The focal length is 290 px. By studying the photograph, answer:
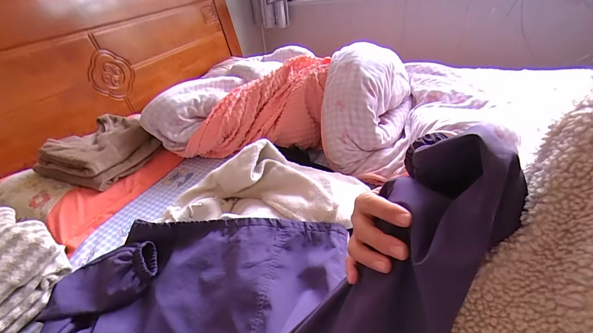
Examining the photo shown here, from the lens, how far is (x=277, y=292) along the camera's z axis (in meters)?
0.556

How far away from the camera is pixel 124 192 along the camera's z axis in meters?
1.014

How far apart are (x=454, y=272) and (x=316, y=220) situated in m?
0.477

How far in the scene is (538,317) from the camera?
216 mm

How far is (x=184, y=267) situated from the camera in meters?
0.648

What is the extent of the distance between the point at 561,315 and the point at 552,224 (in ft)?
0.207

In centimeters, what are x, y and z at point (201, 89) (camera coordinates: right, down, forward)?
(-38.2, -31.2, 118.6)

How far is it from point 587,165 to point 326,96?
81.6 cm

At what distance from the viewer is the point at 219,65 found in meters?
1.953

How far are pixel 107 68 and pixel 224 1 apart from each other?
1095 mm

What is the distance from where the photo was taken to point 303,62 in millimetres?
1204

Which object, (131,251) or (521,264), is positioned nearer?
(521,264)

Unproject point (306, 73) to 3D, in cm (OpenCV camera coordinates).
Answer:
(3.9, -36.5, 115.3)

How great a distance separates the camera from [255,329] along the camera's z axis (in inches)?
20.28

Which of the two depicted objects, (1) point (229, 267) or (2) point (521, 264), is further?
(1) point (229, 267)

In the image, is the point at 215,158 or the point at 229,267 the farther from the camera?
the point at 215,158

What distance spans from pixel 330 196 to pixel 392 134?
1.464ft

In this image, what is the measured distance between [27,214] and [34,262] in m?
0.350

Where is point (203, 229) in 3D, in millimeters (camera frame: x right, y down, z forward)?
(-226, 153, 715)

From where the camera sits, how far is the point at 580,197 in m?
0.212

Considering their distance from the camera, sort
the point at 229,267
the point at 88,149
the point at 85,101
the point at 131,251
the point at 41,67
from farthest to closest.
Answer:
the point at 85,101, the point at 41,67, the point at 88,149, the point at 131,251, the point at 229,267

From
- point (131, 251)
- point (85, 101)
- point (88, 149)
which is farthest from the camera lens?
point (85, 101)

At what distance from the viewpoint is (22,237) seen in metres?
0.635
